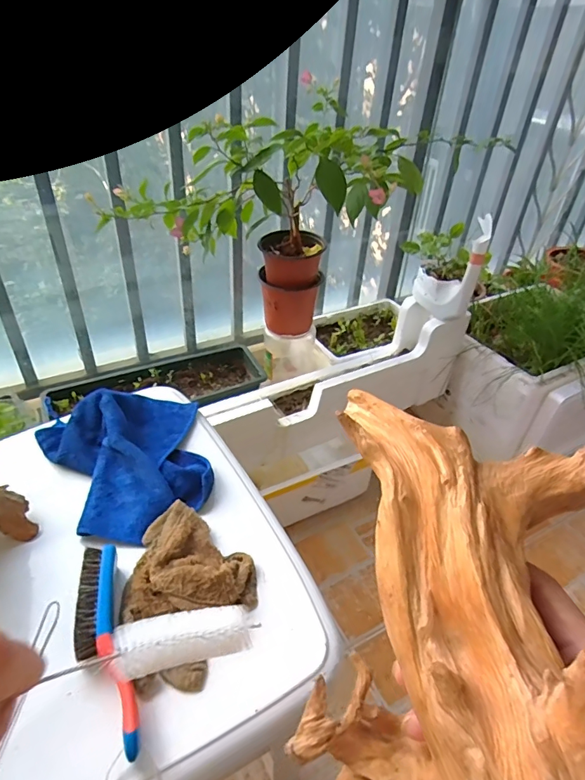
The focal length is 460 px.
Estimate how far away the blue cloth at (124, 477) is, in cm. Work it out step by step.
Edge pixels: (50, 462), (210, 463)
True size parallel to the image plane ≈ 17.6 cm
Apparent size = sqrt((210 - 50)^2 + (463 - 462)^2) = 160 px
Depth = focal length * true size / apparent size = 460 * 17.6 / 160 = 50.6 cm
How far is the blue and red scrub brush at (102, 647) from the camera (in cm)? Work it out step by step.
Edge pixels: (98, 548), (129, 762)
True size parallel to the image plane ≈ 16.6 cm
Apparent size = sqrt((129 - 98)^2 + (762 - 548)^2) = 216 px
Depth = focal length * true size / apparent size = 460 * 16.6 / 216 = 35.4 cm
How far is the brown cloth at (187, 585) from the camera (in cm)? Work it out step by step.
Edge pixels: (244, 552), (162, 680)
True size parallel to the image plane ≈ 13.2 cm
Apparent size = sqrt((244 - 162)^2 + (680 - 552)^2) = 152 px
Depth = focal length * true size / apparent size = 460 * 13.2 / 152 = 39.9 cm
